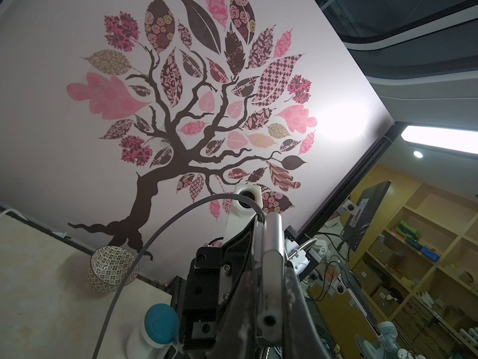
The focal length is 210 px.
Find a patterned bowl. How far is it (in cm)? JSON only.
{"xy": [111, 262], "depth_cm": 52.2}
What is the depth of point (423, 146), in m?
0.674
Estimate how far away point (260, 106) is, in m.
0.657
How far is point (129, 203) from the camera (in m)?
0.626
